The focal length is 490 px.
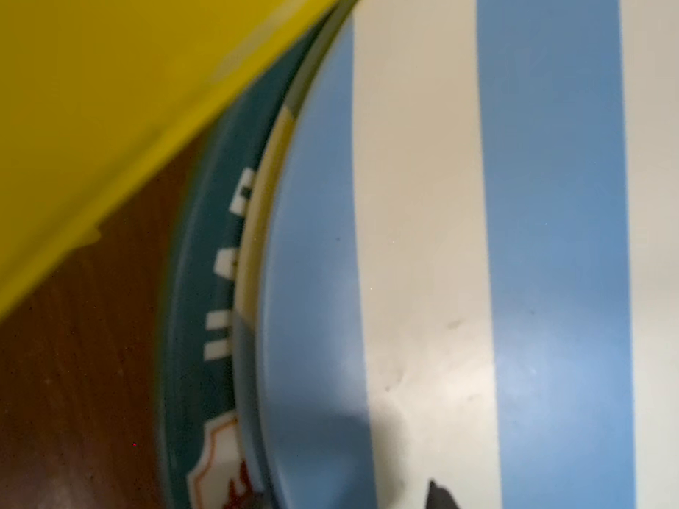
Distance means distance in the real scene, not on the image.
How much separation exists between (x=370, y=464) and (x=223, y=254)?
52 mm

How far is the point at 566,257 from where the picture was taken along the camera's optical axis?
11.4 cm

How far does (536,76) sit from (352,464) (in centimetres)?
8.8

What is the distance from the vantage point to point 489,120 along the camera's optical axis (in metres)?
0.105

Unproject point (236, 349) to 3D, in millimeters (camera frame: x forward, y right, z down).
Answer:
(100, -20, 17)

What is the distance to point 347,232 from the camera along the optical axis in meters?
0.102

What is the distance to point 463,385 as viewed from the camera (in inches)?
4.39

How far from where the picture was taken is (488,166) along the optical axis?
0.107 m

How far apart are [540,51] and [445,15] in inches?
0.93

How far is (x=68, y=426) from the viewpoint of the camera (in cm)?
12.0

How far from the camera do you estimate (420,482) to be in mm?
111

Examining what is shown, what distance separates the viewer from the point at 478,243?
0.108 m

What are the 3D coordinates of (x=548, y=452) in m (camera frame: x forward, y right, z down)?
(0.117, 0.049, 0.043)

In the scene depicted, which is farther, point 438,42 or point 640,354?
point 640,354

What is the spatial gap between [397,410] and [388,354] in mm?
12

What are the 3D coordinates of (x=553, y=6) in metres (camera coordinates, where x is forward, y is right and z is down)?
(0.105, 0.047, -0.051)

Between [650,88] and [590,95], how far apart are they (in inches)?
0.68

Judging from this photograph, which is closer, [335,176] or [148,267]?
[335,176]

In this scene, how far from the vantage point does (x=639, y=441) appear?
0.122 metres
